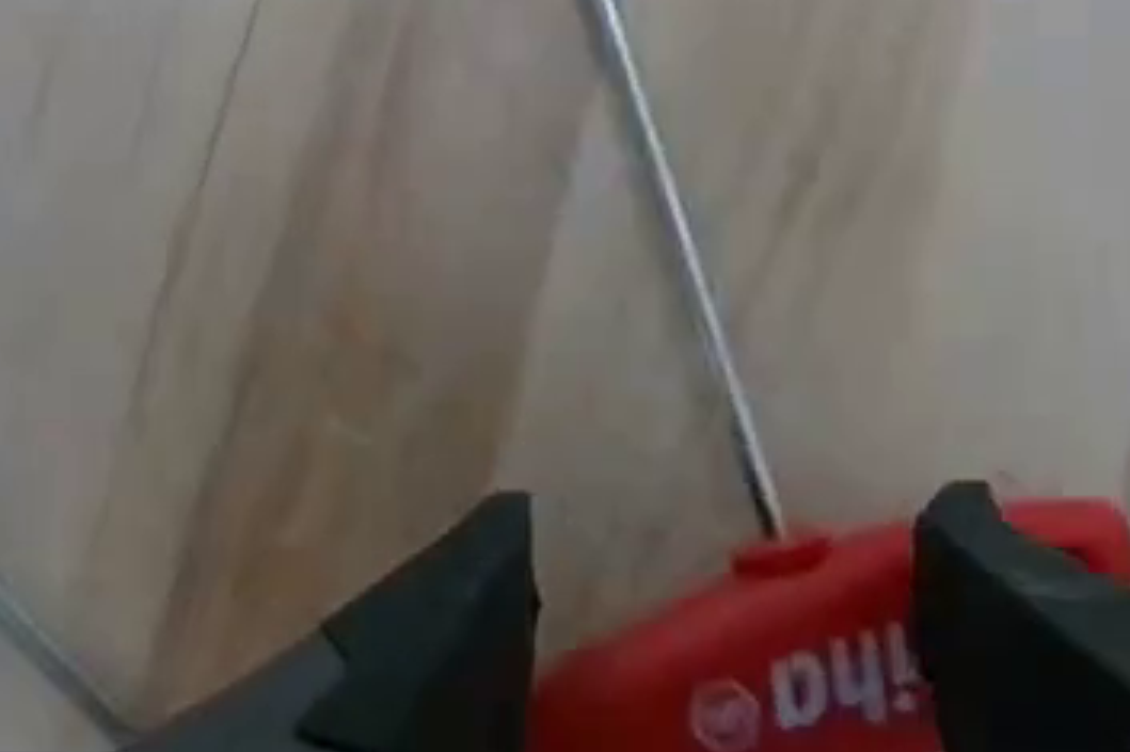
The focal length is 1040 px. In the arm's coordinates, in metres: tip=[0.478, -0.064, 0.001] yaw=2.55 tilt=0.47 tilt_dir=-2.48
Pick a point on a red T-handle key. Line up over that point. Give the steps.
Red T-handle key: at (805, 692)
Where the gripper would land: (729, 545)
Offset right in the picture ≈ 0.005 m
Offset up in the picture ≈ -0.013 m
Picture right, in the arm's axes = (cos(yaw), sin(yaw)) = (cos(2.55), sin(2.55)) = (-0.830, 0.558)
Picture up, in the arm's axes = (-sin(yaw), cos(yaw)) = (-0.558, -0.830)
Move = offset right × picture right + offset up × picture up = 0.005 × (-0.830, 0.558) + (-0.013) × (-0.558, -0.830) = (0.003, 0.014) m
New position = tip + move = (0.478, -0.064) + (0.003, 0.014) = (0.481, -0.050) m
Length of the move = √(0.003² + 0.014²) = 0.014 m
Lined up to begin with (within 0.02 m)? 0.014 < 0.02, so yes
